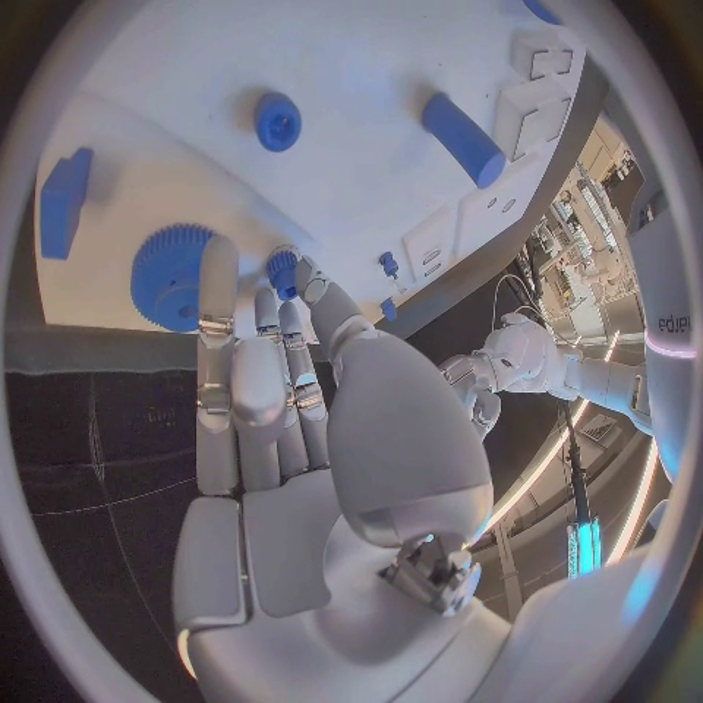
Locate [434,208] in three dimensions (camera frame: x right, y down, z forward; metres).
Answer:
(0.079, -0.101, 0.147)

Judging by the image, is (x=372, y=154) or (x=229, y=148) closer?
(x=229, y=148)

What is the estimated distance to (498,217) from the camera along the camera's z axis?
19.6 cm

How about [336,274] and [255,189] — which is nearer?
[255,189]

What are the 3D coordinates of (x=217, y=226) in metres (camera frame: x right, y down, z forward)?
(-0.063, -0.049, 0.079)

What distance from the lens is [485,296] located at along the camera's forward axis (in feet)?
2.210

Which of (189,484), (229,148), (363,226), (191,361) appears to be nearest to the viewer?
(229,148)

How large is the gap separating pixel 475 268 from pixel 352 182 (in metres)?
0.403

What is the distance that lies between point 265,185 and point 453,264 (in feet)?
1.004

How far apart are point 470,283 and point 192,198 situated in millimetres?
606

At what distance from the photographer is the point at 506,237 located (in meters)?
0.296

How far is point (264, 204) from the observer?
8.4cm

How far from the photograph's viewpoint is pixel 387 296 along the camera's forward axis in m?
0.276

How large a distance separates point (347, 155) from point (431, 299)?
392 millimetres

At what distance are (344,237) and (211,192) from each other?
9.2 centimetres

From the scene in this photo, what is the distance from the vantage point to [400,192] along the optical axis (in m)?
0.116

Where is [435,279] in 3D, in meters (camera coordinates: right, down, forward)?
(0.157, -0.099, 0.311)

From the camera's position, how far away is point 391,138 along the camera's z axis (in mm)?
77

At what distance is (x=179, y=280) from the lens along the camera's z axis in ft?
0.233

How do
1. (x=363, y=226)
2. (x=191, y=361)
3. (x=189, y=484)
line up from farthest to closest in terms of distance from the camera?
(x=189, y=484) > (x=191, y=361) > (x=363, y=226)

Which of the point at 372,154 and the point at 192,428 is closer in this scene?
the point at 372,154

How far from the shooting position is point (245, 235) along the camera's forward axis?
93 millimetres

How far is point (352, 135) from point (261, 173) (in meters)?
0.043
